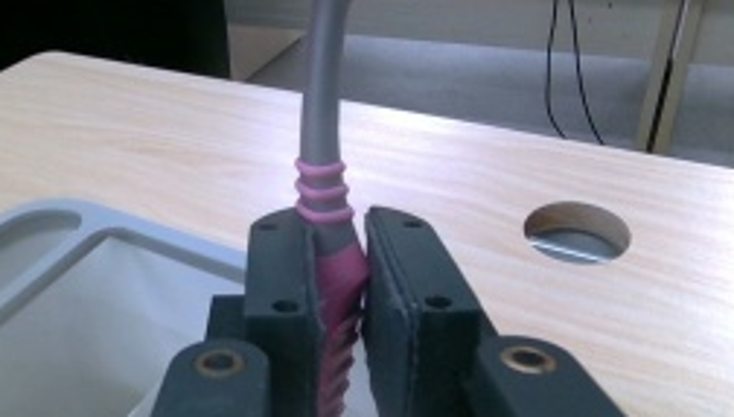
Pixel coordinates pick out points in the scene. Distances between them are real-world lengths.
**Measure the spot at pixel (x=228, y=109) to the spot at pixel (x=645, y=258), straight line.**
12.0 inches

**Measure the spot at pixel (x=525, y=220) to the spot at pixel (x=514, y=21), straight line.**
47.5 inches

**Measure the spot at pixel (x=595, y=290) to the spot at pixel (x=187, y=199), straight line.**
9.2 inches

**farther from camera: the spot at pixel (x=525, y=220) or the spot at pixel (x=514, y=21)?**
the spot at pixel (x=514, y=21)

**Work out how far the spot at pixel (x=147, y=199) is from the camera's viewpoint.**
15.4 inches

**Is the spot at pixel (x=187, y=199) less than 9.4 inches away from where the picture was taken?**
no

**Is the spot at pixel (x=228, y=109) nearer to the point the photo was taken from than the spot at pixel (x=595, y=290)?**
no

